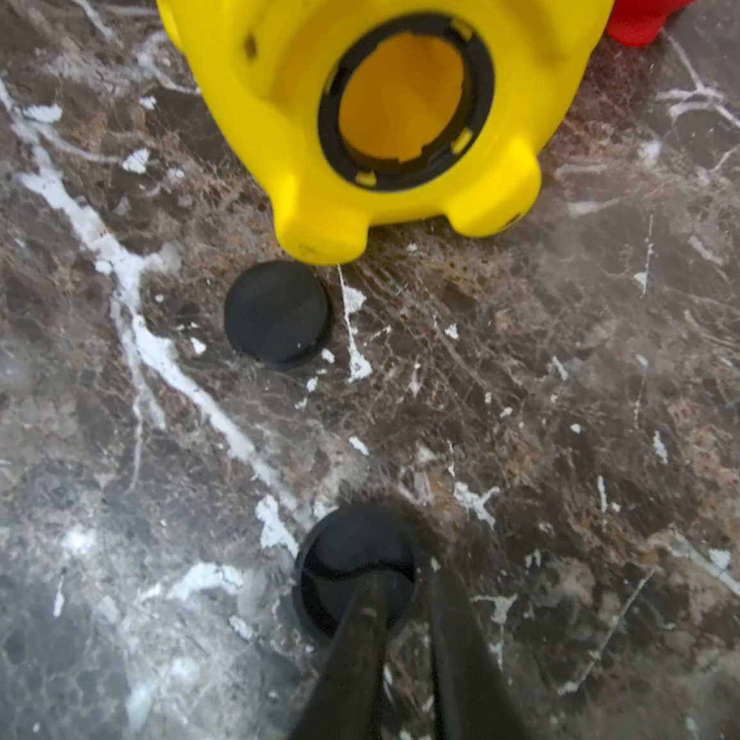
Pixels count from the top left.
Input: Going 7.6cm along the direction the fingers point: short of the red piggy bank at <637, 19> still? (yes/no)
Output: yes
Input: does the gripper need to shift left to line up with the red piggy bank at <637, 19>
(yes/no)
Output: no
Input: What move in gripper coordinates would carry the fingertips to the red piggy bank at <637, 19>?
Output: right by 10.0cm, up by 12.7cm, forward by 16.9cm
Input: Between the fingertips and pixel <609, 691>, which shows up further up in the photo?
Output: the fingertips
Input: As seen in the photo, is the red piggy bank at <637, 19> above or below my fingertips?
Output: above
